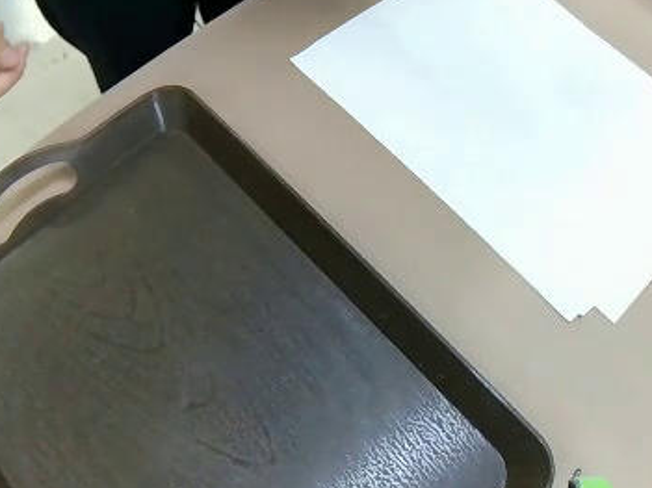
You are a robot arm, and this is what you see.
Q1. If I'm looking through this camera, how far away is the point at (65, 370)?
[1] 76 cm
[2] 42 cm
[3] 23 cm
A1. 2

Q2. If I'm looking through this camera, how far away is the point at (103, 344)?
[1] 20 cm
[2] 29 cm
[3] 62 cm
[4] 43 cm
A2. 4

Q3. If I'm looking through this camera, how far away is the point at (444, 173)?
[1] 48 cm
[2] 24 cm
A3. 1

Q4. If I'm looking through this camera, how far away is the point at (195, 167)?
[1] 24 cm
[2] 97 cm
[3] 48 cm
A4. 3

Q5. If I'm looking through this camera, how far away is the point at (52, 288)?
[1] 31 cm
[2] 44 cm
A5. 2

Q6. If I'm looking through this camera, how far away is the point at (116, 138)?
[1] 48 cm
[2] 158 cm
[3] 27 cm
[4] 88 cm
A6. 1

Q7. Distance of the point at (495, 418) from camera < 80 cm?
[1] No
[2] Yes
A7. 2

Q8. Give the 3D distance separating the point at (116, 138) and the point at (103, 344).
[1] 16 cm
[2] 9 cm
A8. 1

